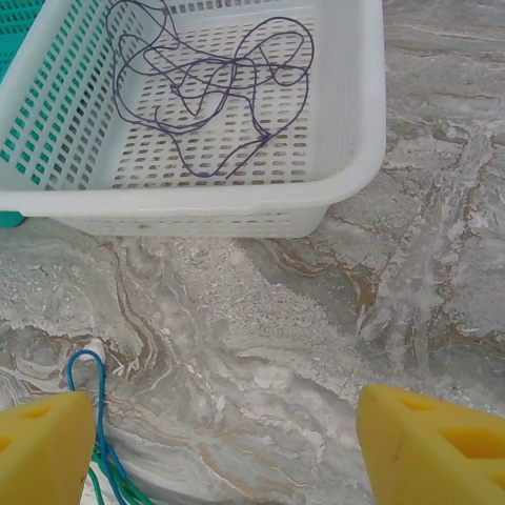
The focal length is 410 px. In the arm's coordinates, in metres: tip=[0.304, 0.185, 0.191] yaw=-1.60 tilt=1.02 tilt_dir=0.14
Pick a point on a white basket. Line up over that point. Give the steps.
White basket: pixel (54, 153)
Spot straight below the gripper: (301, 465)
Offset right in the image ≈ -0.163 m
Offset up in the image ≈ 0.223 m
Image right, in the arm's axes = (cos(yaw), sin(yaw)) = (cos(-1.60), sin(-1.60)) = (-0.029, -1.000)
Image up, in the arm's axes = (-sin(yaw), cos(yaw)) = (1.000, -0.029)
Move = offset right × image right + offset up × image up = -0.163 × (-0.029, -1.000) + 0.223 × (1.000, -0.029) = (0.228, 0.157) m
Target = tip + move = (0.304, 0.185) + (0.228, 0.157) = (0.532, 0.342) m
Length of the move = √(0.228² + 0.157²) = 0.277 m
Already lined up (within 0.02 m)? 0.277 ≥ 0.02, so no
